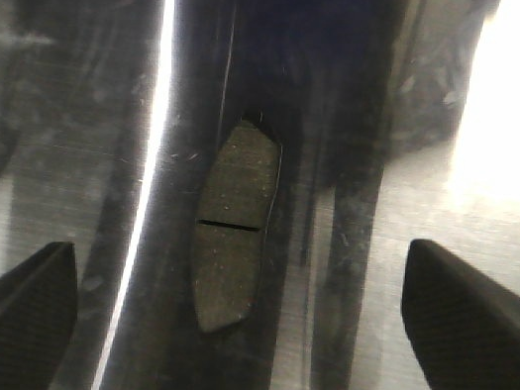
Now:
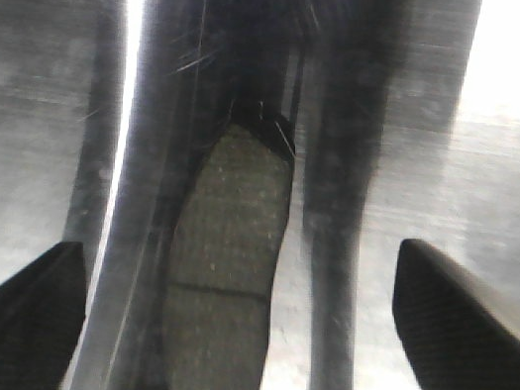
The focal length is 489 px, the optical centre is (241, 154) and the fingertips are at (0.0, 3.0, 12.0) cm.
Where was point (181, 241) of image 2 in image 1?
[207, 190]
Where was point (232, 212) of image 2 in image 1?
[240, 172]
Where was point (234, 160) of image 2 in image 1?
[242, 141]
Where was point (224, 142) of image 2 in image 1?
[237, 129]
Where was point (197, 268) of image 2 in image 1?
[216, 208]
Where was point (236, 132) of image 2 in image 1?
[244, 124]
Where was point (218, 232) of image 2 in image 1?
[231, 185]
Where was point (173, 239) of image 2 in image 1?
[201, 192]
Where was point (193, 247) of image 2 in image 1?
[214, 195]
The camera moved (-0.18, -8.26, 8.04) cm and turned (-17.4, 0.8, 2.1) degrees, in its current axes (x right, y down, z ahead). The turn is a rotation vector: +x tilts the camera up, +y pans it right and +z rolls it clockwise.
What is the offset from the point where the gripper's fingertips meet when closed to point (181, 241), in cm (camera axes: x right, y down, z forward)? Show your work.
Match in image 1: (207, 190)
Lens distortion: small
With the camera's turn undone = (207, 190) rotated by (17.4, -0.8, -2.1) degrees = (198, 41)
Parallax in y = 41 − 241 = -200 px
Pixels from centre = 41 − 154 = -113 px
Depth = (focal length × move down − pixels from centre × move ahead) / parallax = (489 × (-8.26) − (-113) × 8.04) / (-200) = (-4039.14 − (-908.52)) / (-200) = -3130.62 / (-200) = 15.7 cm
Right of the camera = (x − centre x) × depth / focal length = (181 − 241) × 15.7 / 489 = -1.9 cm
Down from the camera = (y − centre y) × depth / focal length = (241 − 154) × 15.7 / 489 = 2.8 cm
From the fingertips = (right, down, depth) − fingertips = (-1.9, 2.8, 15.7) − (0.0, 3.0, 12.0) = (-1.9, -0.2, 3.7) cm
Between the fingers? no
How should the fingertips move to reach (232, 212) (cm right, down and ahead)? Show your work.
Match in image 1: (240, 172)
Lens distortion: small
With the camera's turn undone = (240, 172) rotated by (17.4, -0.8, -2.1) degrees = (231, 20)
Parallax in y = 20 − 212 = -192 px
Pixels from centre = 20 − 154 = -134 px
Depth = (focal length × move down − pixels from centre × move ahead) / parallax = (489 × (-8.26) − (-134) × 8.04) / (-192) = (-4039.14 − (-1077.36)) / (-192) = -2961.78 / (-192) = 15.4 cm
Right of the camera = (x − centre x) × depth / focal length = (232 − 241) × 15.4 / 489 = -0.3 cm
Down from the camera = (y − centre y) × depth / focal length = (212 − 154) × 15.4 / 489 = 1.8 cm
From the fingertips = (right, down, depth) − fingertips = (-0.3, 1.8, 15.4) − (0.0, 3.0, 12.0) = (-0.3, -1.2, 3.4) cm
Between the fingers? no
